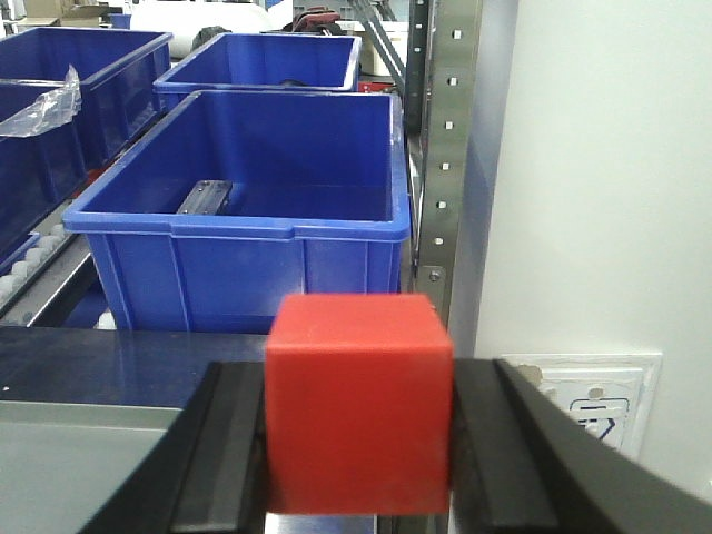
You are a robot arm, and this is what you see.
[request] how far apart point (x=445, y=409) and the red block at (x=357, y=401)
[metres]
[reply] They're about 0.016 m apart.
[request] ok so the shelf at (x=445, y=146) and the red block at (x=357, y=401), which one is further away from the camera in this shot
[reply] The shelf, I'd say.
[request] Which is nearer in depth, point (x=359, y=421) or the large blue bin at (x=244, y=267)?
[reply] The nearer one is point (x=359, y=421).
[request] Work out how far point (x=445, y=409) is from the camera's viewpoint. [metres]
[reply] I'd estimate 0.096 m.
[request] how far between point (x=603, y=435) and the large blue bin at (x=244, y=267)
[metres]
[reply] Estimated: 0.631 m.
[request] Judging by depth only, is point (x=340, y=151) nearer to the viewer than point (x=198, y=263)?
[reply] nope
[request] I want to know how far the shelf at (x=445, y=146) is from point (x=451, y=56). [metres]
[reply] About 0.098 m apart.
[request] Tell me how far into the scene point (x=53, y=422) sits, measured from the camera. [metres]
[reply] That's 0.462 m.
